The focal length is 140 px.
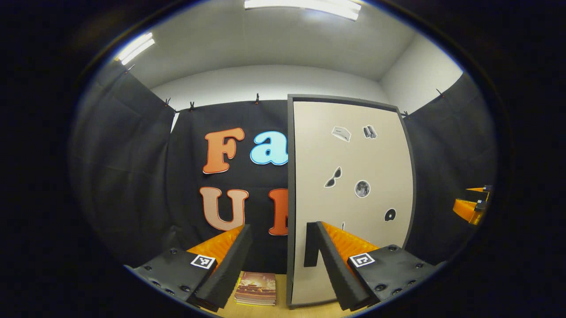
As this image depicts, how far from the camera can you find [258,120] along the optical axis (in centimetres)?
89.0

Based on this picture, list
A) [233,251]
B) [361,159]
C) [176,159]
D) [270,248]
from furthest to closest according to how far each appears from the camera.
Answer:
[176,159]
[270,248]
[361,159]
[233,251]

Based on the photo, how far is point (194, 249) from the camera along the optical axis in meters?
0.075

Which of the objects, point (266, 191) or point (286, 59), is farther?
point (286, 59)

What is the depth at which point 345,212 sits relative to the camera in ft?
0.903

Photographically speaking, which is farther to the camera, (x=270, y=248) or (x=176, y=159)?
(x=176, y=159)

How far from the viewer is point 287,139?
2.702ft

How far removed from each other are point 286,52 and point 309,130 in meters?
1.502

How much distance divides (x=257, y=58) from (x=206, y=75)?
65.2cm

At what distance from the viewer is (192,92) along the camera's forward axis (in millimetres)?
1069

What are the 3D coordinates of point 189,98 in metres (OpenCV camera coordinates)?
(-0.908, -0.681, 1.043)

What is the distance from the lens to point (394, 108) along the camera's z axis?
1.054ft

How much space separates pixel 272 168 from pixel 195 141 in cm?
57.9

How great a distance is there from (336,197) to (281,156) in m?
0.524

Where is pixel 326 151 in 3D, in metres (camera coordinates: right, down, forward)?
(0.103, -0.021, 0.317)

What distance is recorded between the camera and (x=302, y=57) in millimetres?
1201

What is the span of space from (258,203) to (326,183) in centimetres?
50.7

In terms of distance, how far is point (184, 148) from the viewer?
809mm

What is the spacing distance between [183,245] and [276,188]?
2.735 feet

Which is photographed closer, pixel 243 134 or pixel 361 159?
pixel 361 159

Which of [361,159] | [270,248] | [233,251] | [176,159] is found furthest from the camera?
[176,159]

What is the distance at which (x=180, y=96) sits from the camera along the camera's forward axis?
1056 millimetres

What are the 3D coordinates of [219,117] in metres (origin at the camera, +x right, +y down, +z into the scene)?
(-0.448, -0.340, 0.896)
